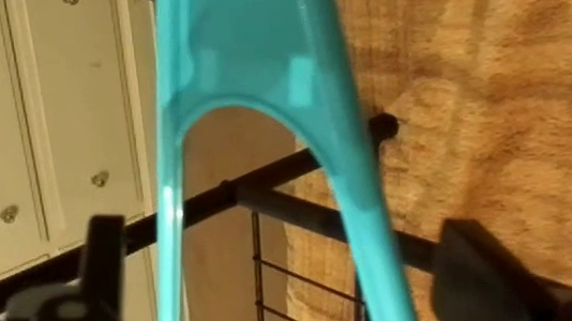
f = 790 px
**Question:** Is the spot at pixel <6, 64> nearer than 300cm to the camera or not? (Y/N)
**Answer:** Y

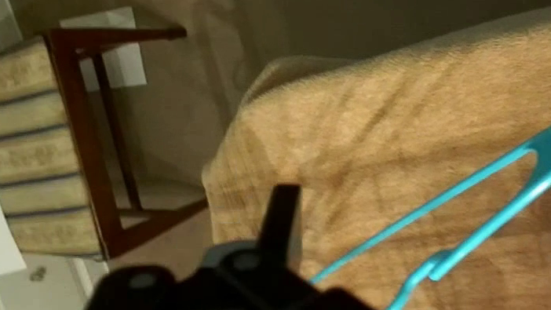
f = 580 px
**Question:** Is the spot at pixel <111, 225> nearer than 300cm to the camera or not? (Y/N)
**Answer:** Y

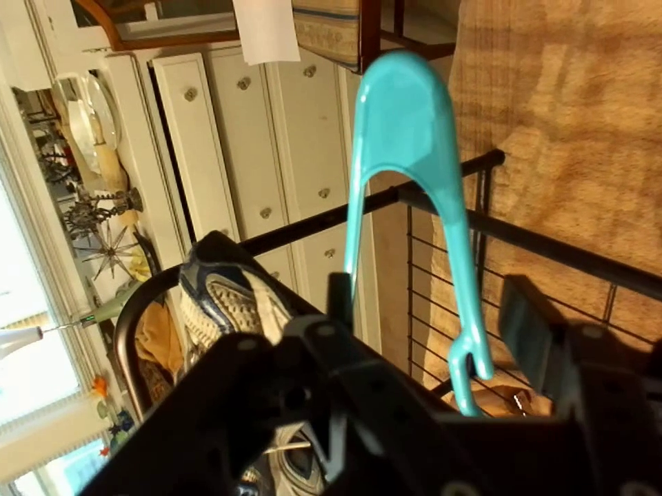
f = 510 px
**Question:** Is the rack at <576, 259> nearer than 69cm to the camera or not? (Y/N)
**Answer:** Y

